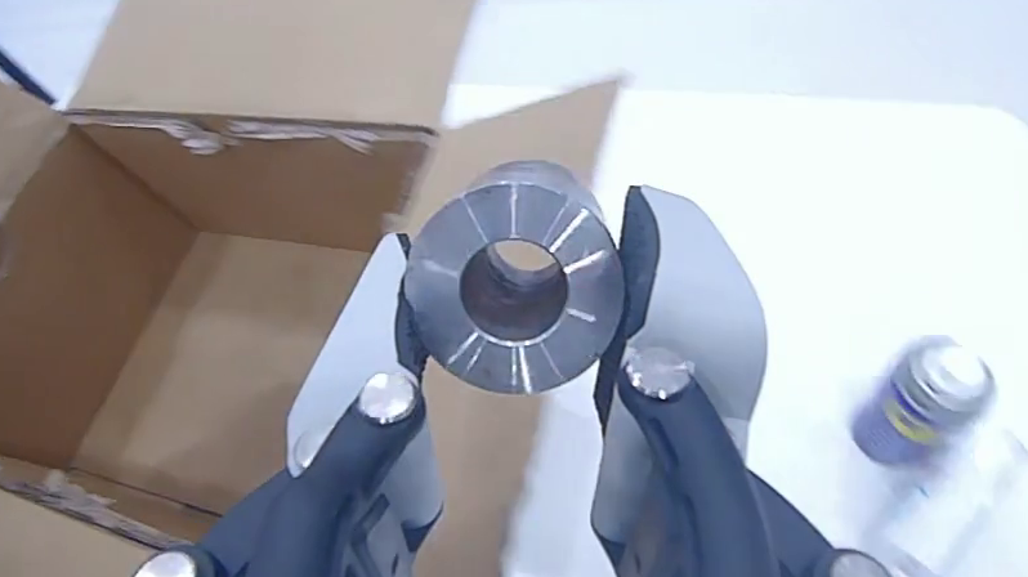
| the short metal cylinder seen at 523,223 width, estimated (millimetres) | 39 |
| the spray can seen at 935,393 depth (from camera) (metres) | 0.273 |
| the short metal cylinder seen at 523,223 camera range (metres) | 0.111 |
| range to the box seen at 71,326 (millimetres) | 451 |
